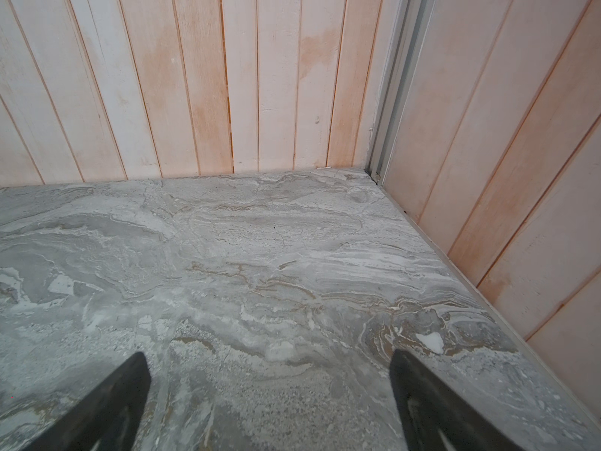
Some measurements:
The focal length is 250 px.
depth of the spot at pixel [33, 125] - 36.0 centimeters
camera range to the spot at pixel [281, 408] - 18.0 centimeters
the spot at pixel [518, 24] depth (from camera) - 27.7 centimeters
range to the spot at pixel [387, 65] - 42.6 centimeters
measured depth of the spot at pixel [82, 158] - 40.0 centimeters
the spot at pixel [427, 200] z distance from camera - 39.8 centimeters
